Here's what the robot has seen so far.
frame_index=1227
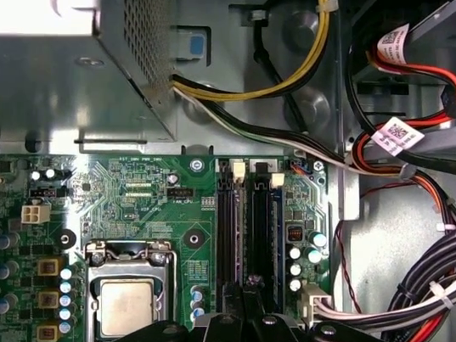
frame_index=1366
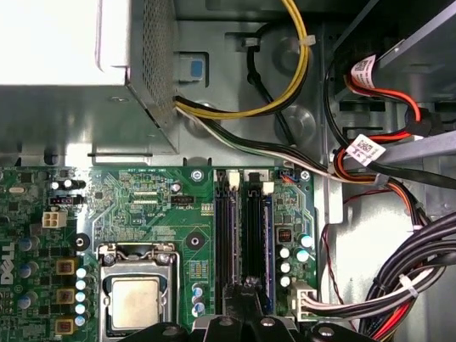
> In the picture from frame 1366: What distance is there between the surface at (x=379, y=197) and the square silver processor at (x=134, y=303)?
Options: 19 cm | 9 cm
19 cm
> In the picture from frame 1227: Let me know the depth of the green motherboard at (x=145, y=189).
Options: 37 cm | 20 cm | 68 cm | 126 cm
20 cm
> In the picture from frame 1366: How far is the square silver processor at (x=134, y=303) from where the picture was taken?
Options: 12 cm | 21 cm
21 cm
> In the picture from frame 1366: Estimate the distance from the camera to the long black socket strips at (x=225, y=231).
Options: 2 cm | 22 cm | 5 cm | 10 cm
22 cm
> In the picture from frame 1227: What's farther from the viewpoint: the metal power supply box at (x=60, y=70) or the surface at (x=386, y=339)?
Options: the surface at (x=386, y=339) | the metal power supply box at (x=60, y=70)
the surface at (x=386, y=339)
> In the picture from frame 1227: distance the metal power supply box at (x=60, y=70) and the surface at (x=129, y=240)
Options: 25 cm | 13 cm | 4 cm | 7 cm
13 cm
